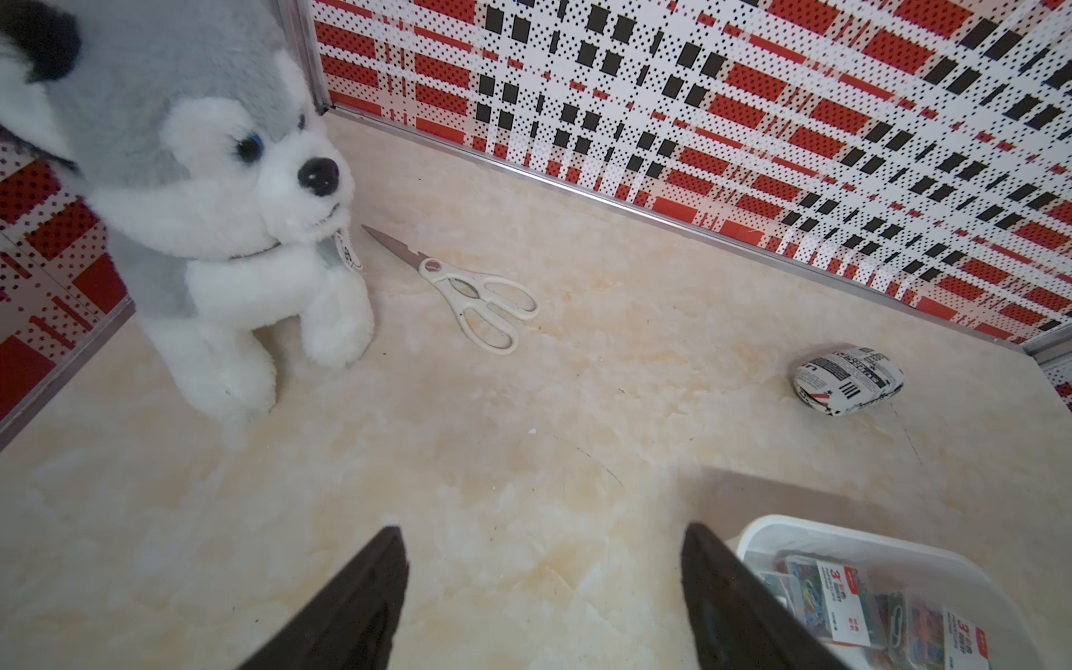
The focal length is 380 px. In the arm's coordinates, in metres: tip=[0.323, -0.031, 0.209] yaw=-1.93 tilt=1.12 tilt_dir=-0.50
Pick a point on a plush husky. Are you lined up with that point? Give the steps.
Plush husky: at (204, 175)
Where the gripper would land if it went straight down: (463, 594)
Error right in the picture ≈ -0.141 m
Error up in the picture ≈ 0.128 m
Picture right, in the arm's axes = (cos(yaw), sin(yaw)) = (cos(-1.93), sin(-1.93)) = (-0.352, -0.936)
Picture up, in the arm's axes = (-sin(yaw), cos(yaw)) = (0.936, -0.352)
Move = error right * picture right + error up * picture up = -0.141 * (-0.352, -0.936) + 0.128 * (0.936, -0.352) = (0.169, 0.087) m
New position = tip + move = (0.323, -0.031) + (0.169, 0.087) = (0.492, 0.056) m
Distance to move = sqrt(0.169^2 + 0.087^2) = 0.190 m
Lined up (within 0.02 m)? 0.190 >= 0.02, so no
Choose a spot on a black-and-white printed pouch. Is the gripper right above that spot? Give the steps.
Black-and-white printed pouch: at (847, 379)
Where the gripper would land if it went straight down: (463, 594)
Error right in the picture ≈ 0.381 m
Error up in the picture ≈ 0.180 m
Picture right, in the arm's axes = (cos(yaw), sin(yaw)) = (cos(-1.93), sin(-1.93)) = (-0.352, -0.936)
Picture up, in the arm's axes = (-sin(yaw), cos(yaw)) = (0.936, -0.352)
Move = error right * picture right + error up * picture up = 0.381 * (-0.352, -0.936) + 0.180 * (0.936, -0.352) = (0.034, -0.420) m
New position = tip + move = (0.323, -0.031) + (0.034, -0.420) = (0.357, -0.451) m
Distance to move = sqrt(0.034^2 + (-0.420)^2) = 0.421 m
Lined up (within 0.02 m)? 0.421 >= 0.02, so no
